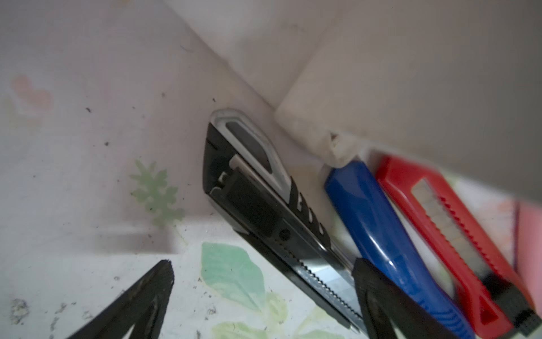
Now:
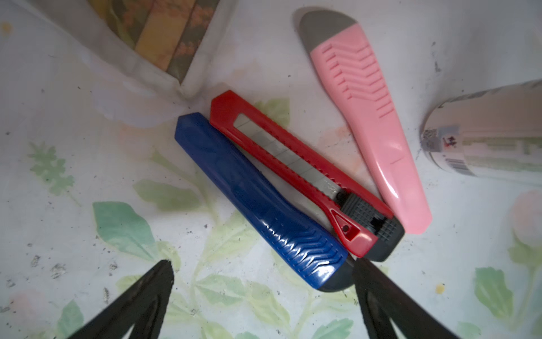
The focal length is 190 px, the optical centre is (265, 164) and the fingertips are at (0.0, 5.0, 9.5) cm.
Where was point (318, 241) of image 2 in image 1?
[453, 319]
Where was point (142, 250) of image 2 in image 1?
[248, 299]
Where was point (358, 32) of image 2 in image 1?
out of view
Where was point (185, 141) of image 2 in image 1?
[339, 193]
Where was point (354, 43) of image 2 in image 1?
out of view
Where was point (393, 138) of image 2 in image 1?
out of view
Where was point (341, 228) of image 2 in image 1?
[479, 312]
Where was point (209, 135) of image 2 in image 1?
[370, 192]
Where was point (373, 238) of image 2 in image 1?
[509, 327]
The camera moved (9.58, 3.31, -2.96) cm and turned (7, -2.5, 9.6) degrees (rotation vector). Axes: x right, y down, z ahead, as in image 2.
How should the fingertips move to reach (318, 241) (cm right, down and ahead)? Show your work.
Same point in image 1: (453, 319)
Lens distortion: small
With the camera's turn undone = (453, 319) rotated by (-7, 2.5, -9.6) degrees = (523, 330)
Parallax in x = 523 - 318 = 205 px
Pixels from centre = 523 - 265 = 258 px
Depth = (focal length * move right - pixels from centre * move ahead) / parallax = (190 * 9.58 - 258 * (-2.96)) / 205 = (1820.2 - (-763.68)) / 205 = 2583.88 / 205 = 12.6 cm
Right of the camera ≈ 3.5 cm
Down from the camera ≈ 4.8 cm
From the fingertips = (right, down, depth) - fingertips = (3.5, 4.8, 12.6) - (0.0, 5.0, 9.5) = (3.5, -0.2, 3.1) cm
If I closed now, would that point be between the fingertips? no
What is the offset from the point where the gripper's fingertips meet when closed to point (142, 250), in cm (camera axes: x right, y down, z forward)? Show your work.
Same point in image 1: (248, 299)
Lens distortion: small
With the camera's turn undone = (248, 299) rotated by (-7, 2.5, -9.6) degrees = (282, 338)
Parallax in x = 282 - 142 = 140 px
Pixels from centre = 282 - 265 = 17 px
Depth = (focal length * move right - pixels from centre * move ahead) / parallax = (190 * 9.58 - 17 * (-2.96)) / 140 = (1820.2 - (-50.32)) / 140 = 1870.52 / 140 = 13.4 cm
Right of the camera ≈ -8.6 cm
Down from the camera ≈ 5.7 cm
From the fingertips = (right, down, depth) - fingertips = (-8.6, 5.7, 13.4) - (0.0, 5.0, 9.5) = (-8.6, 0.7, 3.9) cm
If I closed now, would that point be between the fingertips? no
